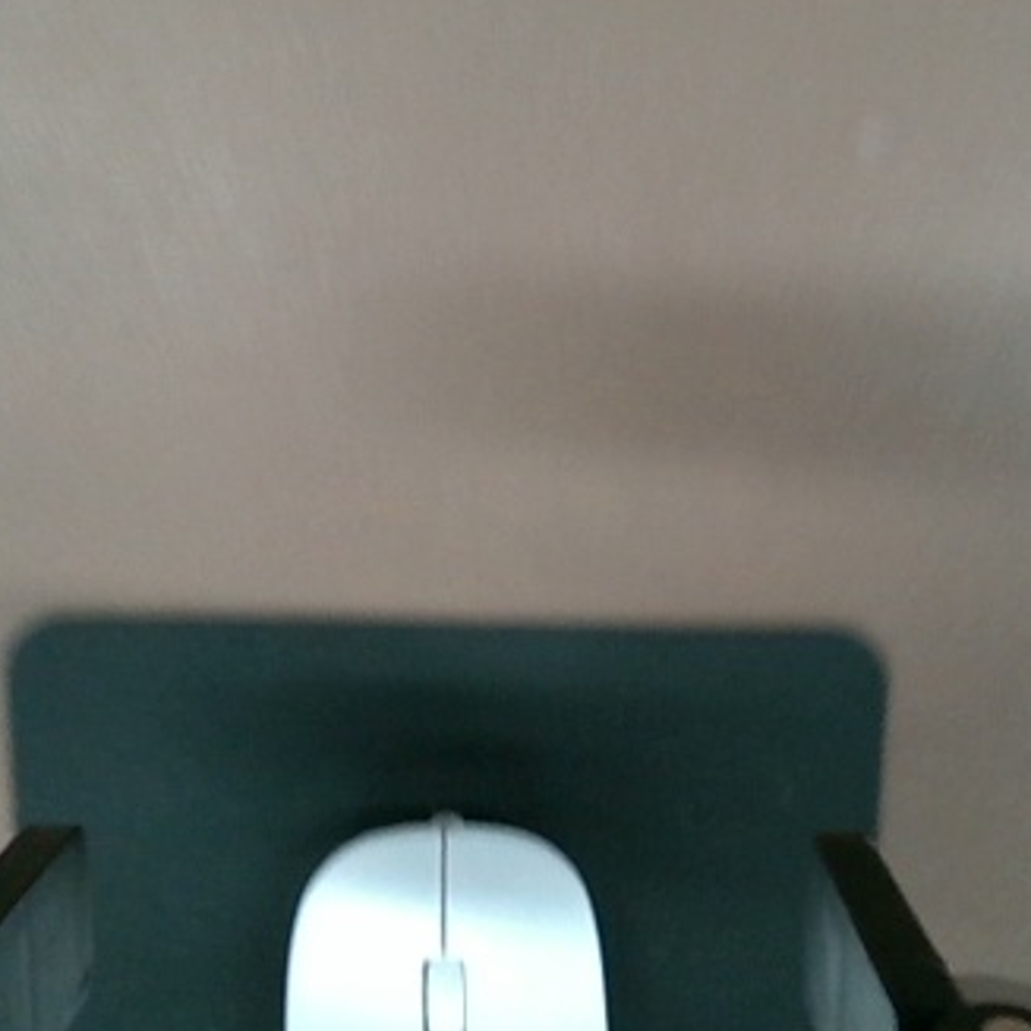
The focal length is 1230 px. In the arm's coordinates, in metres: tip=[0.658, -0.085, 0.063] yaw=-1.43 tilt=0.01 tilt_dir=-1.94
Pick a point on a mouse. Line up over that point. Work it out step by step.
Mouse: at (446, 994)
Going straight down, the gripper lands at: (466, 738)
Gap right in the image ≈ -0.003 m
Gap up in the image ≈ -0.039 m
Image right, in the arm's axes = (cos(yaw), sin(yaw)) = (cos(-1.43), sin(-1.43)) = (0.140, -0.990)
Image up, in the arm's axes = (-sin(yaw), cos(yaw)) = (0.990, 0.140)
Move = gap right × image right + gap up × image up = -0.003 × (0.140, -0.990) + (-0.039) × (0.990, 0.140) = (-0.039, -0.002) m
Target = tip + move = (0.658, -0.085) + (-0.039, -0.002) = (0.619, -0.087) m
Distance to move = √((-0.039)² + (-0.002)²) = 0.039 m
Lined up before moving (within 0.02 m)? 0.039 ≥ 0.02, so no
